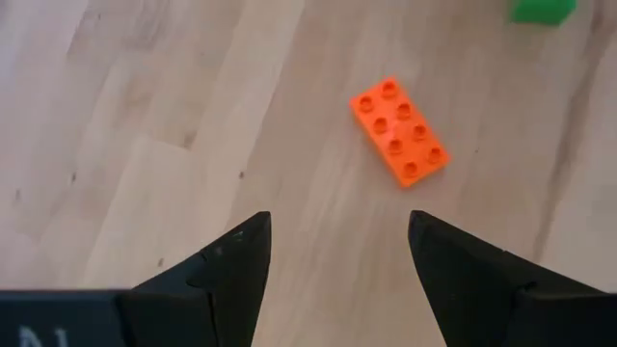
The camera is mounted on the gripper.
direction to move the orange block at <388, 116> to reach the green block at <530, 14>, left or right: right
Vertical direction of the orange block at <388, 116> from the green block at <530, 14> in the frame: down
